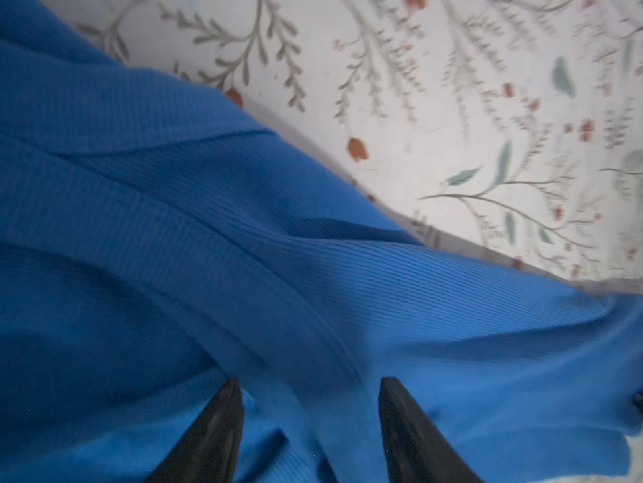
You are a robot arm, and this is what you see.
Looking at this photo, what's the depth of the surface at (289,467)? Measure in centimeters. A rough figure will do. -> 11 centimeters
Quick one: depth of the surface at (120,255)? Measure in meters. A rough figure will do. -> 0.08 meters
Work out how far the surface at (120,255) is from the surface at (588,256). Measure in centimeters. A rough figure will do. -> 29 centimeters
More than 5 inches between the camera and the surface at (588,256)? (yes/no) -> yes
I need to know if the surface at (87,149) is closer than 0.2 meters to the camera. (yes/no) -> yes
